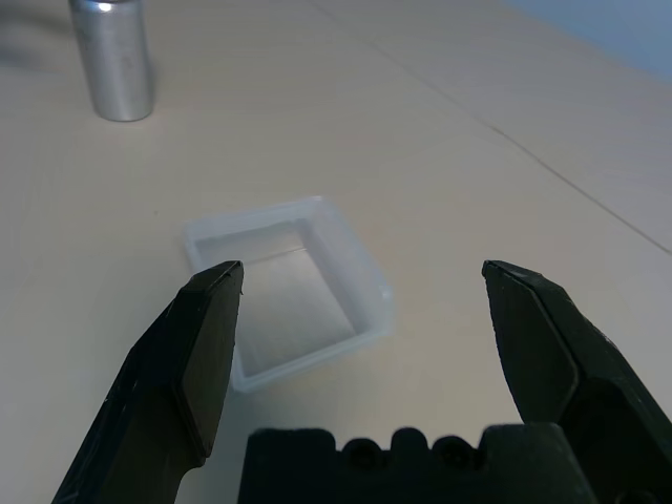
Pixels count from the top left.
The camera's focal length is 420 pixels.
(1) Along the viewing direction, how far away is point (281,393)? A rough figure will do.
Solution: about 24 cm
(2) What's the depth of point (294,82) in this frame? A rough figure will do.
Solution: about 52 cm
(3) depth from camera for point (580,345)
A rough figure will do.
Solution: about 8 cm
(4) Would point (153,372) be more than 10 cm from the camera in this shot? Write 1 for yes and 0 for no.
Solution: 0
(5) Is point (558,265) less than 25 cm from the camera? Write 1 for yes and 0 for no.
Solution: 0
